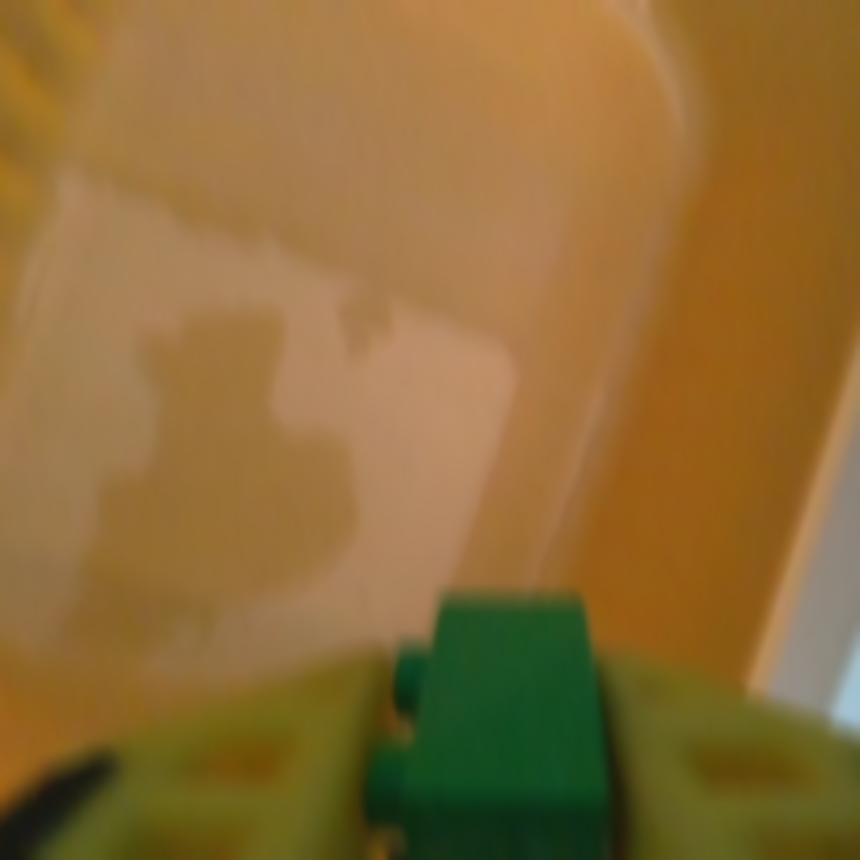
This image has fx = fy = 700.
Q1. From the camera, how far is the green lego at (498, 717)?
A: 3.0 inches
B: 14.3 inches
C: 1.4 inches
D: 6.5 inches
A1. A: 3.0 inches

